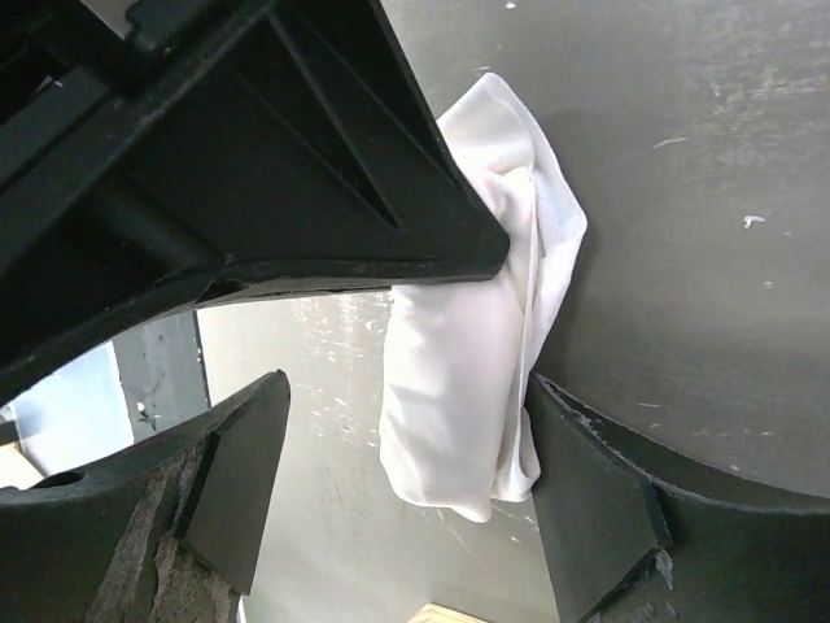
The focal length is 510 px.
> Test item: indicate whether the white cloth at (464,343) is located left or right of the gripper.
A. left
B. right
B. right
